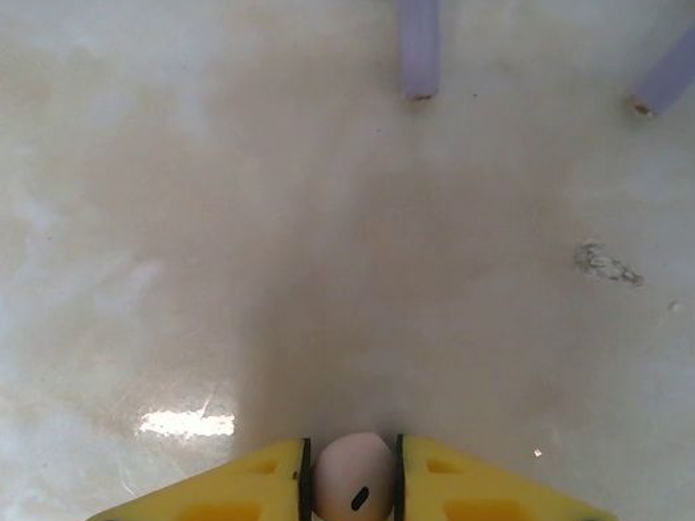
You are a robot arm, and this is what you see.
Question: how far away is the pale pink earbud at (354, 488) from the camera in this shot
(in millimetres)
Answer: Its depth is about 86mm.

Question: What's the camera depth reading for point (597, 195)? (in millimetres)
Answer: It's roughly 83mm from the lens.

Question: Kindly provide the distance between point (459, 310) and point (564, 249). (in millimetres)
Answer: I get 20mm.

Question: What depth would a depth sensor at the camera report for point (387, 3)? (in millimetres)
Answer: The camera is 81mm from point (387, 3).

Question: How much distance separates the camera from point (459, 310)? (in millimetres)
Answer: 88mm, roughly.

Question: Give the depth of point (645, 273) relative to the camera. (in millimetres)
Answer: Estimated at 84mm.

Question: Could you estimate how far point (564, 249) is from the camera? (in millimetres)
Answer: Roughly 85mm.

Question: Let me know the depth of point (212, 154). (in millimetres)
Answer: 87mm, roughly.

